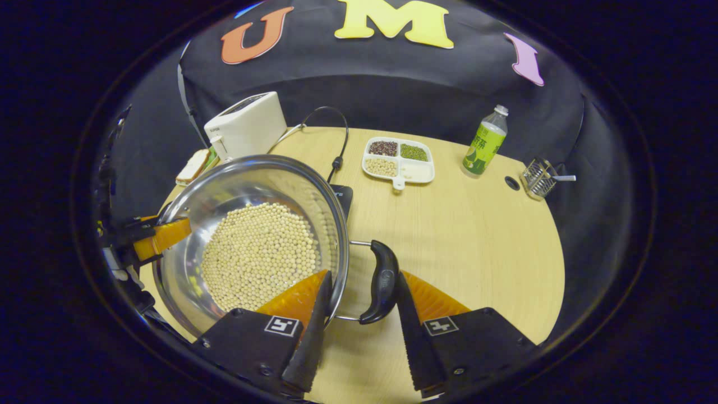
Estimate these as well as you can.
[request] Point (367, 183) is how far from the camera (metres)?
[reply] 0.360
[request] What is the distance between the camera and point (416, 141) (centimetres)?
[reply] 42.7
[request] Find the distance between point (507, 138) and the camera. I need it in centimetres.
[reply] 48.7
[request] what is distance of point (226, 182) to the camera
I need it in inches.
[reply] 7.8
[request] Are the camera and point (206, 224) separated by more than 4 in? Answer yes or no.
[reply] yes
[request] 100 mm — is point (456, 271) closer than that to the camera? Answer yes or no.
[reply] no
